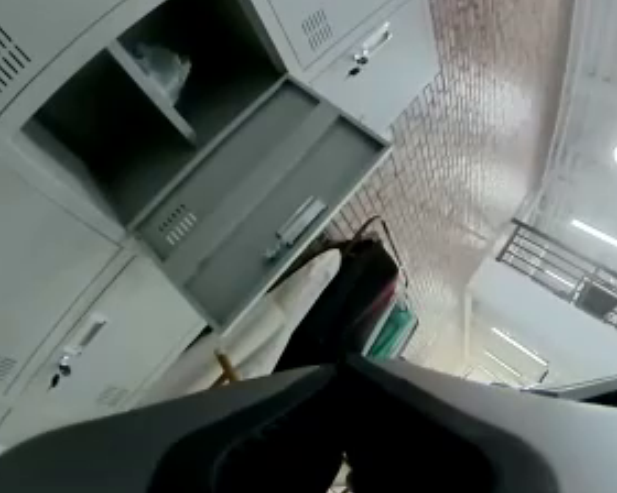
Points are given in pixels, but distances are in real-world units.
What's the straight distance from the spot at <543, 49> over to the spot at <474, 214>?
1.79 m.
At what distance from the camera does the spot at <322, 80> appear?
0.66 m.
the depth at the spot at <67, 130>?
0.70 m.
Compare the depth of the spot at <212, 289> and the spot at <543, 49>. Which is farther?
The spot at <543, 49>.
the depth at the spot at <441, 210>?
2.49 m.
